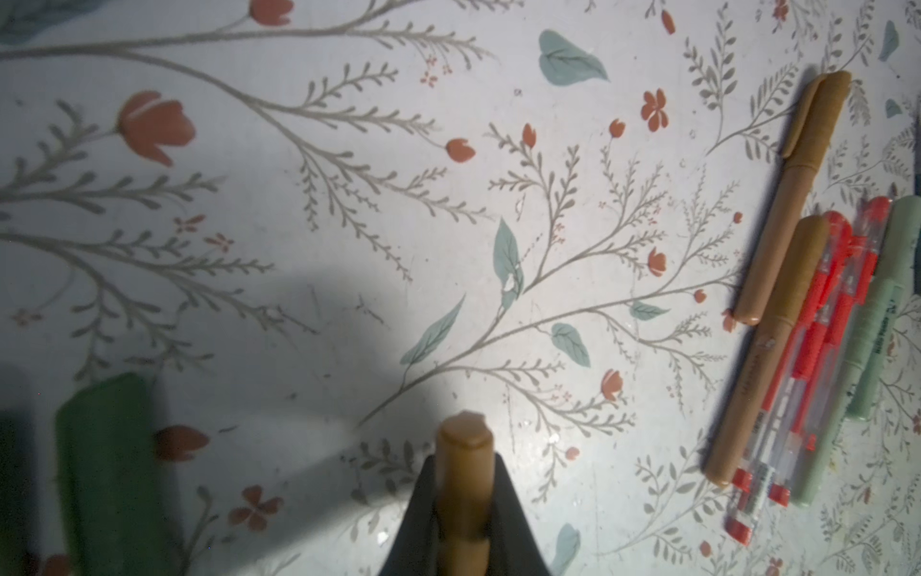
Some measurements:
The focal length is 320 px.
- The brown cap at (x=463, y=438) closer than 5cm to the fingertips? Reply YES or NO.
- YES
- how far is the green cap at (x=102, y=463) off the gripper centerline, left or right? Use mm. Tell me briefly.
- Laterally, the green cap at (x=102, y=463) lies away from the gripper tips by 77mm left.
